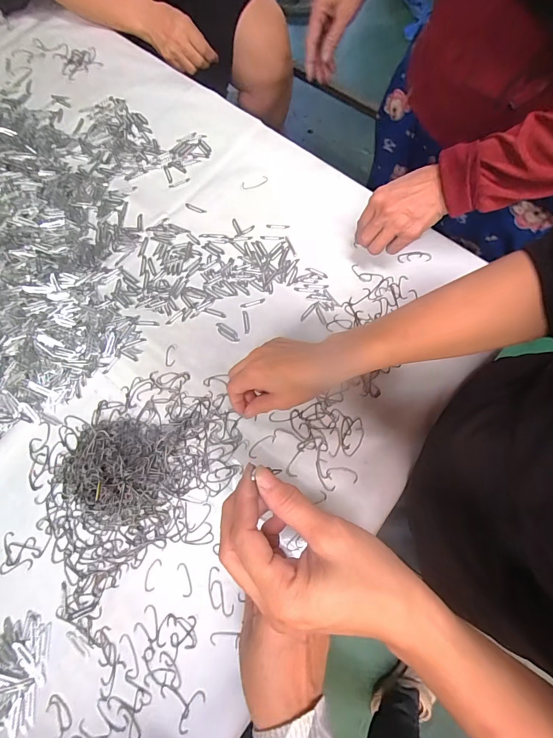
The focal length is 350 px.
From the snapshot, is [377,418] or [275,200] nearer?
[377,418]

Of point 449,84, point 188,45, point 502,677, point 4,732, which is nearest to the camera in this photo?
point 502,677

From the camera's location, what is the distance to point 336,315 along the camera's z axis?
18.33 inches

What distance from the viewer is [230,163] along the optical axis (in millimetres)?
539

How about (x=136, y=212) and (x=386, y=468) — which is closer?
(x=386, y=468)

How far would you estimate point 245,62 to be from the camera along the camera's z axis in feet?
2.31

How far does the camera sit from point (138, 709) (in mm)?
348

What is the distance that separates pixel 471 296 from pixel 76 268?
1.605 ft

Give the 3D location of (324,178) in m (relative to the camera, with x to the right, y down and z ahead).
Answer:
(0.073, -0.287, 0.525)

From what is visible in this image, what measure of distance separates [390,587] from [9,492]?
1.457ft

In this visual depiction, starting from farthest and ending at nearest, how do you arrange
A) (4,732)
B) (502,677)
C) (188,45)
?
(188,45) → (4,732) → (502,677)

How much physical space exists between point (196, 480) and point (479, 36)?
59.4 centimetres

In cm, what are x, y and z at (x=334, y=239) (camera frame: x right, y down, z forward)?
(8.3, -18.4, 49.5)

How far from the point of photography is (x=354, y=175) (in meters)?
1.53

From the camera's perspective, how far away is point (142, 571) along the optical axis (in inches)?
15.15

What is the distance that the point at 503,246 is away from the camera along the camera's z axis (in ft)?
1.76

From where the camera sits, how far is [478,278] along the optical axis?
0.970 feet

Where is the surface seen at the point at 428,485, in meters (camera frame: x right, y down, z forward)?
(0.164, 0.126, 0.377)

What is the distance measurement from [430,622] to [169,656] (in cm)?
31.0

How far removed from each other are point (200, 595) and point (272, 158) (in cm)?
59.5

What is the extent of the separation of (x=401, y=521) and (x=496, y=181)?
1.245 ft

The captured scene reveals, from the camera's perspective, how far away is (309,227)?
1.653ft

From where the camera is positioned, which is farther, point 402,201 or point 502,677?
point 402,201
